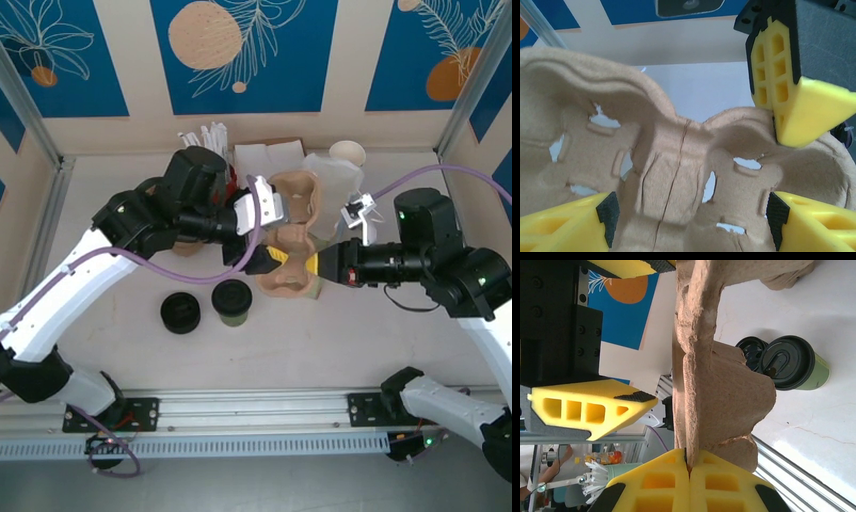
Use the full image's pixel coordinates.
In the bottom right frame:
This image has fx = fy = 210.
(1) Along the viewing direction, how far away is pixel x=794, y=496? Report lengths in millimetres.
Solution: 388
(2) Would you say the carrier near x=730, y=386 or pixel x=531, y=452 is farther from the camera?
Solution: pixel x=531, y=452
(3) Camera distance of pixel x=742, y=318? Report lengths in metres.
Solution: 0.559
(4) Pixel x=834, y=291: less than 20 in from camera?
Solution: yes
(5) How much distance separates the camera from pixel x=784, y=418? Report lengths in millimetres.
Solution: 425
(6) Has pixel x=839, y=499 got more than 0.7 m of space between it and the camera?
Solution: no
